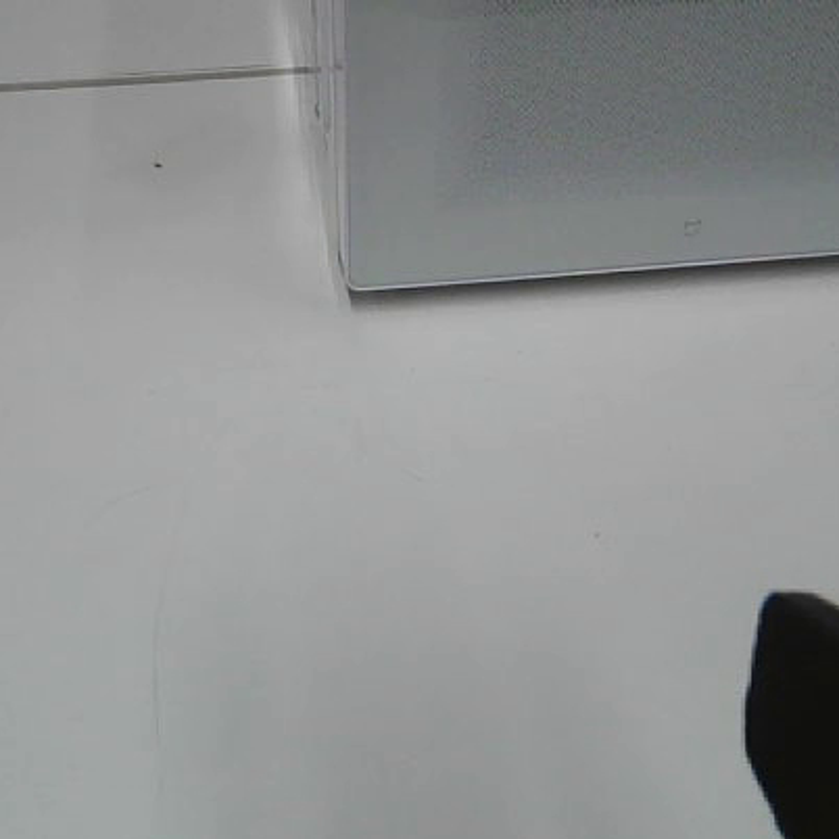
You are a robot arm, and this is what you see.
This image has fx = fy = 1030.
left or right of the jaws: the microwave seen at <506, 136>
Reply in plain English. To grasp the microwave seen at <506, 136>, the jaws have to slide right.
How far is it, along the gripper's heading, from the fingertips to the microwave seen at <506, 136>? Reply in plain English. The approach-axis offset between the TCP and the microwave seen at <506, 136> is 39.4 cm.
